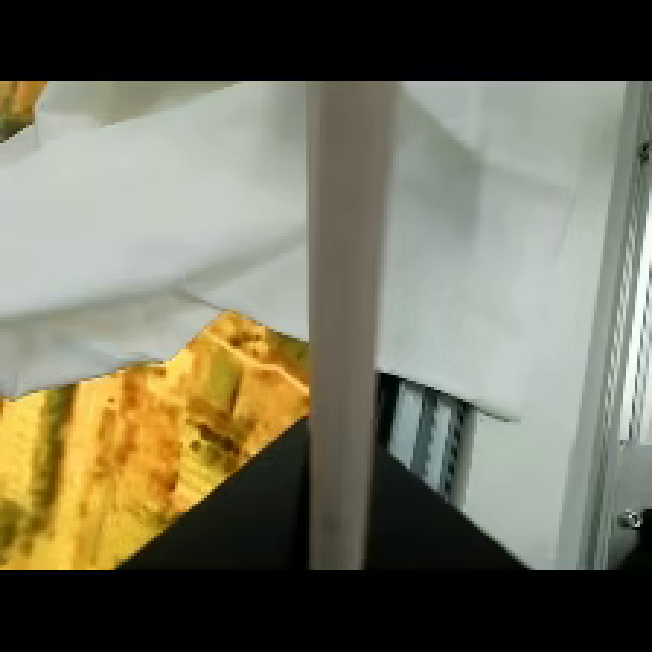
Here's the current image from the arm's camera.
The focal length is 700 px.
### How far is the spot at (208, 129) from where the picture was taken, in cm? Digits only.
33.9

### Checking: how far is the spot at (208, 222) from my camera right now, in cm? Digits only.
33.2

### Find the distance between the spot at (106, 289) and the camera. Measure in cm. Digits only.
31.3

